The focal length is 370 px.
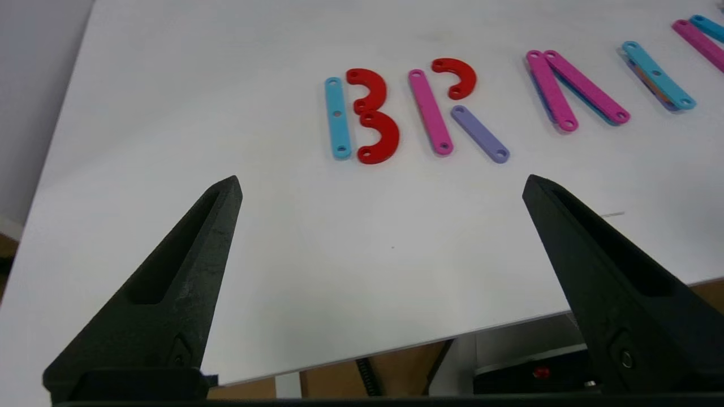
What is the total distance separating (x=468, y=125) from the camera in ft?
1.290

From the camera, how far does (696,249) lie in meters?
0.320

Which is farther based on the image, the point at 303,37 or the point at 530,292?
the point at 303,37

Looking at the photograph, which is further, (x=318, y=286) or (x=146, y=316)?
(x=318, y=286)

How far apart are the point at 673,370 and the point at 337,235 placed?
28.8 centimetres

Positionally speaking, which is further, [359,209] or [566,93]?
[566,93]

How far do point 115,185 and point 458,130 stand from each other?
37.1 cm

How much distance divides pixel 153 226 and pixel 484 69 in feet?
1.337

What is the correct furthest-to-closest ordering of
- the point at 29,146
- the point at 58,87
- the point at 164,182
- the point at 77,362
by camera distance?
the point at 58,87 → the point at 29,146 → the point at 164,182 → the point at 77,362

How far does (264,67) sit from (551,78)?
0.345 m

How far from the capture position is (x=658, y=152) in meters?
0.371

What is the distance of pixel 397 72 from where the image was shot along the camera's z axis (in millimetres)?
443

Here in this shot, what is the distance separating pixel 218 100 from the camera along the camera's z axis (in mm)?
437

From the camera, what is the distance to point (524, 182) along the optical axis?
14.27 inches

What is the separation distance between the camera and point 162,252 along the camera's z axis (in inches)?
3.30

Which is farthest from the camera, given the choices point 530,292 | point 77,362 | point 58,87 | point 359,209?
point 58,87

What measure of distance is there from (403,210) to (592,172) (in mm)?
196

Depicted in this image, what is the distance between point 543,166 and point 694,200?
5.44 inches

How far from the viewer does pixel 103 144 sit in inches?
16.19

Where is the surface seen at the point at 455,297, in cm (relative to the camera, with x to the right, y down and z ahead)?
(8.2, 8.2, 30.9)

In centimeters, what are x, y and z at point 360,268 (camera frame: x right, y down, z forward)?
(0.2, 6.0, 32.6)

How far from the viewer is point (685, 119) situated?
39.1 cm

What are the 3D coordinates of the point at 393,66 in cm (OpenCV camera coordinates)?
(4.4, -16.5, 44.8)
